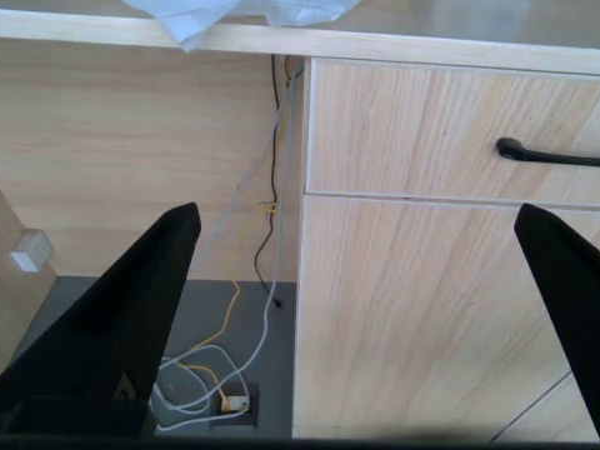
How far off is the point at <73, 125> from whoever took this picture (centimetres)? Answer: 95.7 centimetres
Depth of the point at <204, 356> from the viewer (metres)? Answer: 1.155 metres
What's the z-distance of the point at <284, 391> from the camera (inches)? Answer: 43.2 inches
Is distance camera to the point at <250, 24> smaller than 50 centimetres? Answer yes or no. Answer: yes
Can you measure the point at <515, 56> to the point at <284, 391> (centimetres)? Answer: 100.3 centimetres
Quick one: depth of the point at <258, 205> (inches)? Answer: 42.7 inches
